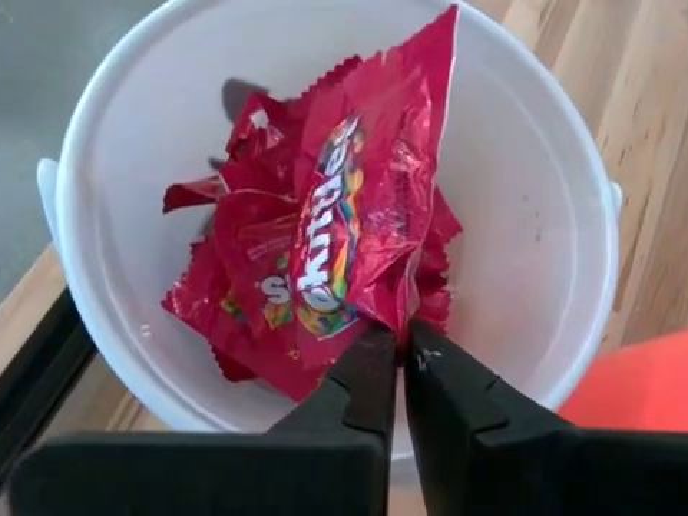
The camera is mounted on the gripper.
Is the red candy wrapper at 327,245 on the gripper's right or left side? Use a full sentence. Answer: To grasp the red candy wrapper at 327,245, the jaws have to slide left.
